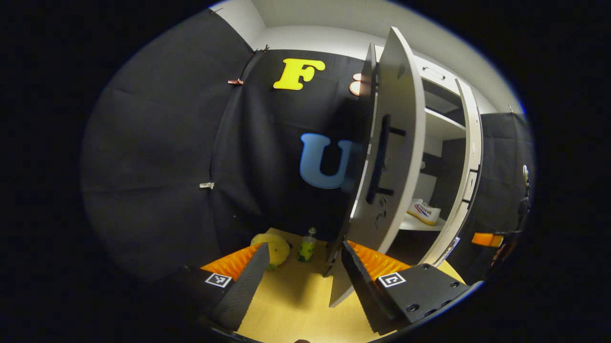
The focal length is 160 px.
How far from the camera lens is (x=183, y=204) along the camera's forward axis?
558 mm

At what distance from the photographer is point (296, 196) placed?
2.659 feet

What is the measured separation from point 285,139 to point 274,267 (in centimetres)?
68.0

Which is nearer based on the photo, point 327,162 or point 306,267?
point 306,267

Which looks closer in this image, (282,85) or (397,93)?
(397,93)

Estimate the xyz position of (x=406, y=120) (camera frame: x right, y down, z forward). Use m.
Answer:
(0.151, -0.089, 0.179)

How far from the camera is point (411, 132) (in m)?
0.164

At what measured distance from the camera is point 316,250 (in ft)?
2.123

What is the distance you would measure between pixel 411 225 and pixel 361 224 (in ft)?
0.827

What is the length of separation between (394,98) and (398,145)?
4.93 inches

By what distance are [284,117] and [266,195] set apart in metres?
0.487

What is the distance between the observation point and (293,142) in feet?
2.558

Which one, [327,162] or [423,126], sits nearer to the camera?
[423,126]

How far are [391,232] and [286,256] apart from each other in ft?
1.563

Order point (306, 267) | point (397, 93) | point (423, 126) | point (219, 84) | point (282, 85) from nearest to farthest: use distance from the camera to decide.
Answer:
point (423, 126), point (397, 93), point (306, 267), point (219, 84), point (282, 85)

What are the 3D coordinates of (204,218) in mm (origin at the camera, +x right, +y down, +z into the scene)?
(-585, 299, 711)

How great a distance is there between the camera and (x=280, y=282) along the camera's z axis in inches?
15.62

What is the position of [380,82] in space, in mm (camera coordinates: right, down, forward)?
(216, -299, 325)

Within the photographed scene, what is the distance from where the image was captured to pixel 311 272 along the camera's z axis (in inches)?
18.79

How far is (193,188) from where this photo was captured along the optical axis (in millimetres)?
621

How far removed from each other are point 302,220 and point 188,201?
0.635 meters

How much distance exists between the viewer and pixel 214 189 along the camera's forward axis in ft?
2.541

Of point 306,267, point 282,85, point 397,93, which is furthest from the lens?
point 282,85
